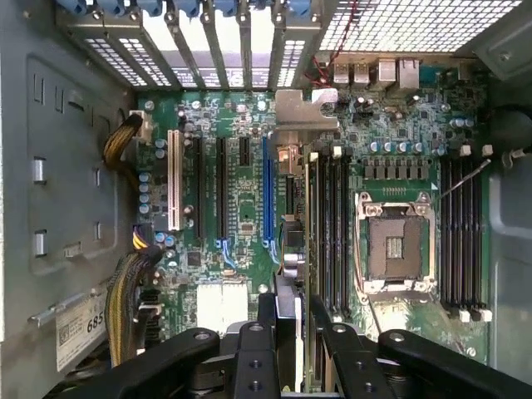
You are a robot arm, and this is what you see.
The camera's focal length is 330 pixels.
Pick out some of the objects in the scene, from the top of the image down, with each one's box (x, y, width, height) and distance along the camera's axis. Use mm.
1. red wire: [305, 0, 52, 86]; 273 mm
2. green motherboard: [136, 66, 352, 297]; 293 mm
3. black yellow cable bundle: [103, 114, 40, 76]; 223 mm
4. black yellow cable bundle: [106, 245, 56, 122]; 218 mm
5. silver metal bracket: [29, 288, 74, 40]; 175 mm

